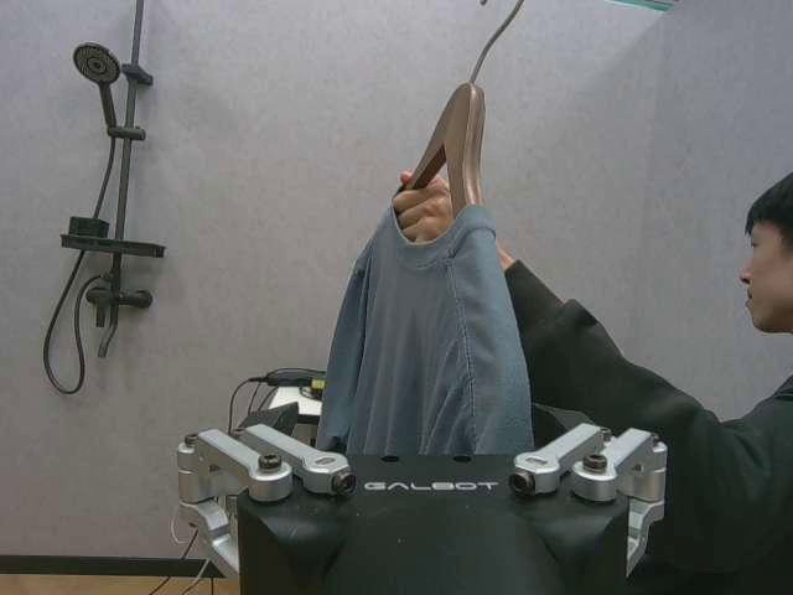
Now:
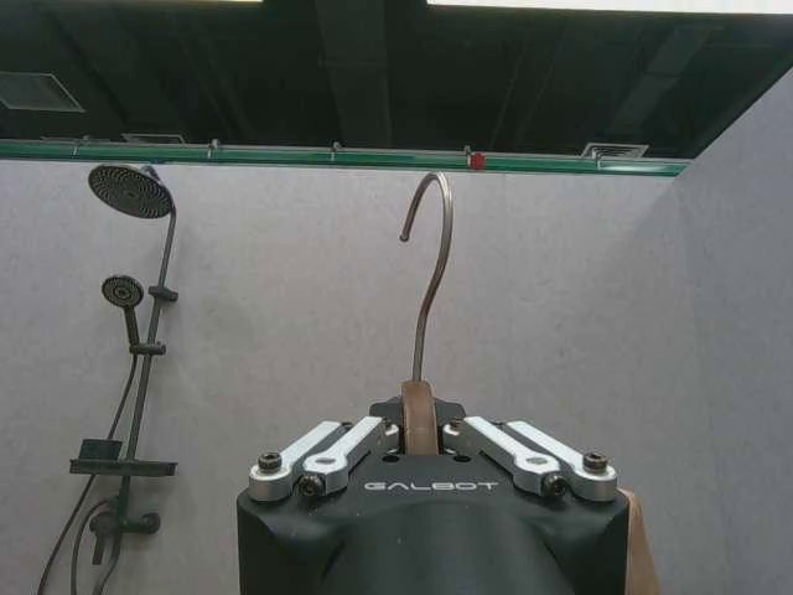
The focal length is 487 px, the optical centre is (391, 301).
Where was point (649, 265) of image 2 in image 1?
[622, 100]
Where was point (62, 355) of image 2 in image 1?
[30, 131]
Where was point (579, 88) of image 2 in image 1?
out of view
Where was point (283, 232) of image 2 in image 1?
[266, 20]
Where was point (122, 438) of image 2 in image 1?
[108, 218]
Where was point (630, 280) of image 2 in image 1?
[601, 113]
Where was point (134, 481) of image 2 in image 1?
[125, 259]
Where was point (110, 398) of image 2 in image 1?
[90, 181]
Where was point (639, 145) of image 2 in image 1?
out of view
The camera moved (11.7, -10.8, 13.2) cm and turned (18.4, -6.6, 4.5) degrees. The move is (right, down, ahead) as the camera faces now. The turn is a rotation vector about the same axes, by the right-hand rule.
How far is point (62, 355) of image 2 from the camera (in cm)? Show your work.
Same point in image 1: (30, 131)
Lens distortion: small
With the camera's turn undone = (30, 131) rotated by (-18.4, 6.6, -4.5) degrees = (119, 323)
Disparity in x = 119 - 62 = 57 px
Pixels from centre = 119 - 391 = -272 px
Depth = (focal length · move right - pixels from centre · move ahead) / disparity = (487 · 11.7 - (-272) · 13.2) / 57 = (5697.9 - (-3590.4)) / 57 = 9288.3 / 57 = 163.0 cm
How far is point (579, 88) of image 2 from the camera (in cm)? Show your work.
Same point in image 1: out of view, so can't triangulate
Estimated depth ≈ 381.4 cm
